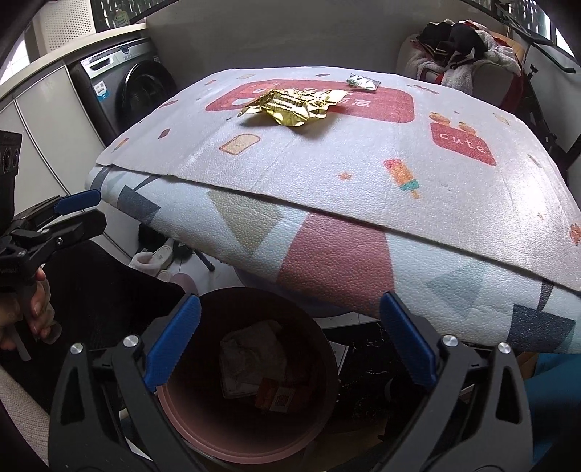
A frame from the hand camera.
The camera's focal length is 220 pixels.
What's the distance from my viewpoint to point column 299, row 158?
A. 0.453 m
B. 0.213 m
B
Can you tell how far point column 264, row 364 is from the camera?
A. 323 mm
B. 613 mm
A
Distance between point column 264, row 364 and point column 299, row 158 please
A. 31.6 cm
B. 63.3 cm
A
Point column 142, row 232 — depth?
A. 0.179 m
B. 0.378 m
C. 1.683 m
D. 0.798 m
D
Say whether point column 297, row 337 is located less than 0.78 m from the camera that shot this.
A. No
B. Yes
B
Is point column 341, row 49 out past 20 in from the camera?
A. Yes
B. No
A
